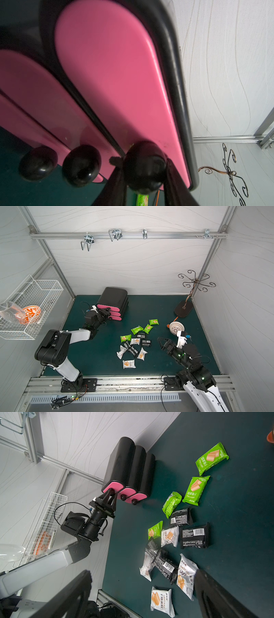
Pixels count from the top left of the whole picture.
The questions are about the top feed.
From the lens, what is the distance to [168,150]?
84mm

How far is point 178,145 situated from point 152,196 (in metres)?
0.488

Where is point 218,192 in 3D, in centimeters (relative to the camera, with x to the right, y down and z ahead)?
(43.6, 45.0, 59.0)

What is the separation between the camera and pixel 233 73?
0.372m

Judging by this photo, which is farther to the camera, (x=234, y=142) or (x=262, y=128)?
(x=234, y=142)

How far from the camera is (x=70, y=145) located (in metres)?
0.119

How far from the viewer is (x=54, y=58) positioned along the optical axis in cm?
5.9

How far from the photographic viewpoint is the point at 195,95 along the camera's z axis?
1.576 feet

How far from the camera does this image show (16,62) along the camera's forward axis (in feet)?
0.218

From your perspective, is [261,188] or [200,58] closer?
[200,58]

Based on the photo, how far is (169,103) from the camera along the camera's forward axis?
0.201 ft

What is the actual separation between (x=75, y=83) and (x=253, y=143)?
3.170 ft

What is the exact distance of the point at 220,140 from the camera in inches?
28.04

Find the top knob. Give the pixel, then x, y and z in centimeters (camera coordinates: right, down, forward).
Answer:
[144,169], at (0.5, 3.6, 6.7)

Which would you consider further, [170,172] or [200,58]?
[200,58]

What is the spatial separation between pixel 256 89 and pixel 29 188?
650 mm

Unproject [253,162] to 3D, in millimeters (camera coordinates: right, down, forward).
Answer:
(650, 312, 596)

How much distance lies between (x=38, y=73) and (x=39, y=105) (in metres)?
0.029
